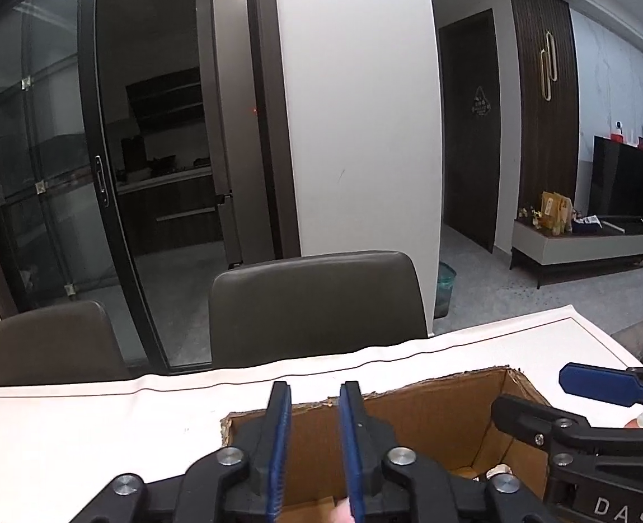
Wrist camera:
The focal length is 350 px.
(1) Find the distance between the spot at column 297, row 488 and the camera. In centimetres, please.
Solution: The spot at column 297, row 488 sits about 26.0 centimetres away.
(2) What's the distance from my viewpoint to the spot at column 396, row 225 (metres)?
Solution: It's roughly 1.338 metres from the lens.
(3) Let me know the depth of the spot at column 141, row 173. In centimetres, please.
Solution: Somewhere near 303.0 centimetres.
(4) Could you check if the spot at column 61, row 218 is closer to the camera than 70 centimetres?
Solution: No
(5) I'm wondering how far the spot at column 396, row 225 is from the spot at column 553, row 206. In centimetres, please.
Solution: Roughly 149.2 centimetres.
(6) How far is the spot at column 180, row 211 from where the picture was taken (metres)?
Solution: Estimated at 3.046 metres.
